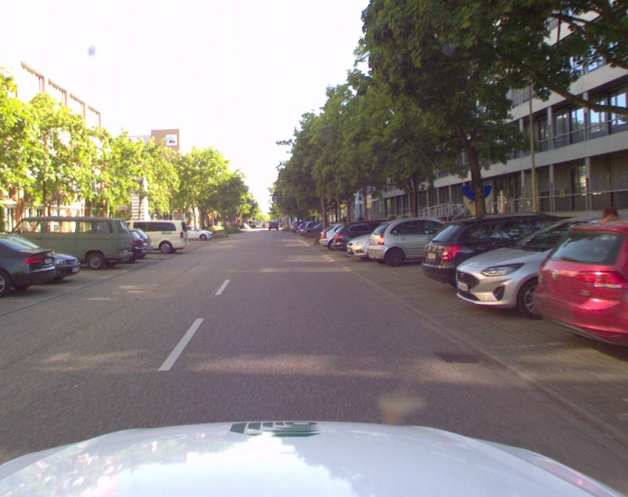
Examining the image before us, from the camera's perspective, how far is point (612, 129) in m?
30.1

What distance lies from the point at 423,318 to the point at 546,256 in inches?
97.1

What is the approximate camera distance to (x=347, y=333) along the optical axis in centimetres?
751

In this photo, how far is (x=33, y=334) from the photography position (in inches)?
299

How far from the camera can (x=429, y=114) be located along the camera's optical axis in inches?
686

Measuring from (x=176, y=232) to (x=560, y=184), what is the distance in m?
24.4

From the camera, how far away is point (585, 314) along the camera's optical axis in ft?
18.6

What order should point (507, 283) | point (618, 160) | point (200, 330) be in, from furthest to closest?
1. point (618, 160)
2. point (507, 283)
3. point (200, 330)

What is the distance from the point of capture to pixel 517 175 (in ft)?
136

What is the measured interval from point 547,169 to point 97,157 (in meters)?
31.5

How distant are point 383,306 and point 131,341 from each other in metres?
4.59

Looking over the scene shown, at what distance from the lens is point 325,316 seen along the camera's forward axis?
8.71 metres

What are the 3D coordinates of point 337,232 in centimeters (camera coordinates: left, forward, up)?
(-88, 2268, 72)

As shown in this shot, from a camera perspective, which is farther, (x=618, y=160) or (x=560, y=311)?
(x=618, y=160)

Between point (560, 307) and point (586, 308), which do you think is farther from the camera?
point (560, 307)

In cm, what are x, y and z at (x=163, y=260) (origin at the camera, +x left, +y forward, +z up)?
(698, 2381, -50)

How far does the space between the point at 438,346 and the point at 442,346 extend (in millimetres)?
59

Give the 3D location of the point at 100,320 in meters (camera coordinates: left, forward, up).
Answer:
(3.56, 8.54, -1.16)

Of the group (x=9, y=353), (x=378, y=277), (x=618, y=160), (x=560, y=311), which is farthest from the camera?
(x=618, y=160)

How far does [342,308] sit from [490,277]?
8.51 feet

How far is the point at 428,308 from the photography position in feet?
30.8

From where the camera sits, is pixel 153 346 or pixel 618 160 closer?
pixel 153 346

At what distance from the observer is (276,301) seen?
10.4 meters
